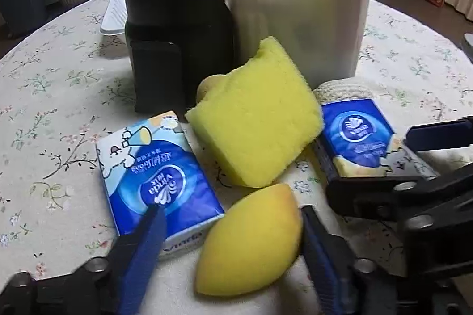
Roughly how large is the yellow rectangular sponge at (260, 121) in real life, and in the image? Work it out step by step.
Physical span ≈ 5.9 cm
Opposite edges: (227, 73), (290, 164)
Apparent span = √((290 - 227)² + (164 - 73)²) = 111 px
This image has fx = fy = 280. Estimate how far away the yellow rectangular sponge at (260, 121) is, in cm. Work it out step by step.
Distance = focal length · physical span / apparent span = 280 · 5.9 / 111 = 14.9 cm
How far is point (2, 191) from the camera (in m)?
0.153
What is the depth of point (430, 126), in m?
0.157
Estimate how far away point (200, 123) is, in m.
0.131
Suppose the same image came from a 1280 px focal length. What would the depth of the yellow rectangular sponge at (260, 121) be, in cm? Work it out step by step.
Distance = focal length · physical span / apparent span = 1280 · 5.9 / 111 = 68.0 cm
